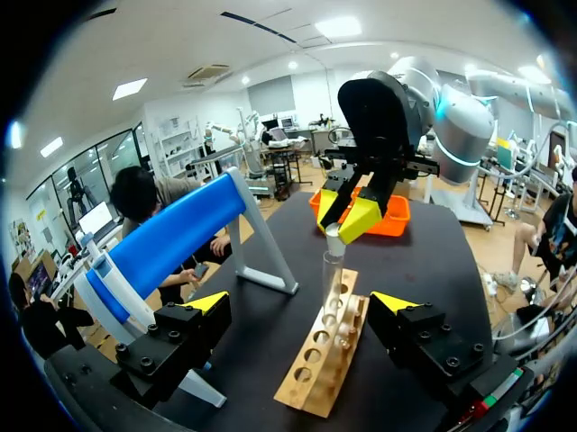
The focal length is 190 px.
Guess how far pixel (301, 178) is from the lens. 10.9 ft
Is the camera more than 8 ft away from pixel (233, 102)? yes
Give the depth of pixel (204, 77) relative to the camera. 9.5 ft
